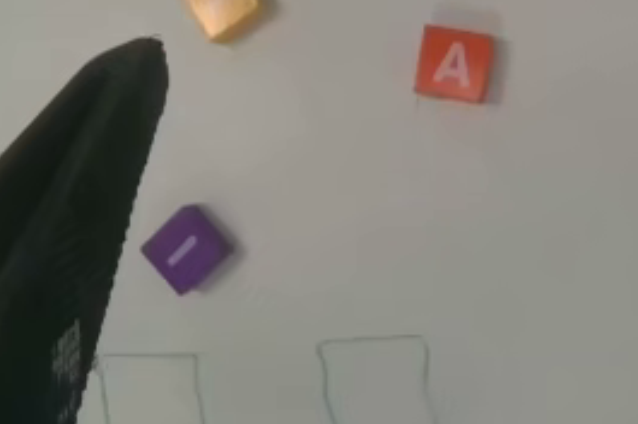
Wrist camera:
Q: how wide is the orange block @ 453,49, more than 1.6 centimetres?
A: yes
